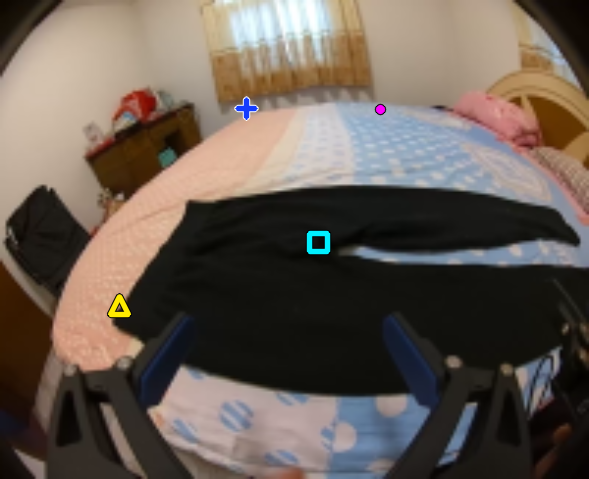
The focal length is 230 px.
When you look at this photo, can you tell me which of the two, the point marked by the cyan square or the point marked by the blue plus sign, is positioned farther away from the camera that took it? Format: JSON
{"estimate": "point marked by the blue plus sign"}
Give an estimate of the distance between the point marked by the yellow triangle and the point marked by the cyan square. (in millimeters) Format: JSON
{"estimate_mm": 269}
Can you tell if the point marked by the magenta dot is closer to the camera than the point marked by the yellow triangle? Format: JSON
{"estimate": false}
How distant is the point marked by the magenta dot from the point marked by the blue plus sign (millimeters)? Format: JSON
{"estimate_mm": 1497}
